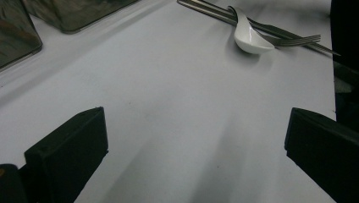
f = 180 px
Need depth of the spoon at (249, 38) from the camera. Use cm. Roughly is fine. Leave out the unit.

22

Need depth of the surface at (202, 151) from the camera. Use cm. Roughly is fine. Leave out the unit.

13

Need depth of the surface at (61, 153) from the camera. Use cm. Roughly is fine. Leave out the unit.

5

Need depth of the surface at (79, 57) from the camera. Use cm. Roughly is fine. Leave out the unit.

17

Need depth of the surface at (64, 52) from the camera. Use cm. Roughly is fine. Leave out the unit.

17

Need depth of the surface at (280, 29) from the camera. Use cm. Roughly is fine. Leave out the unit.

25

